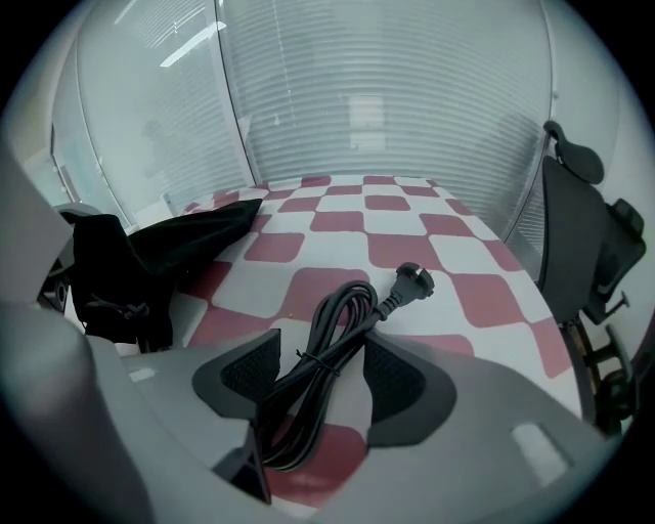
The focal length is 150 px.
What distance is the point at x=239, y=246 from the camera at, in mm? Close to 229 mm.
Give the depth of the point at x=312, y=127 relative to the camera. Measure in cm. The camera is 35 cm from the point at x=312, y=127.
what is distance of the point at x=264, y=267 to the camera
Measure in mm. 185 mm.
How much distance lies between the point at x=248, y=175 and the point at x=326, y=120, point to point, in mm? roughly 287 mm
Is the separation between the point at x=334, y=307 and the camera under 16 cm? yes
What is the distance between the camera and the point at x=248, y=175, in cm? It's about 43 cm away.
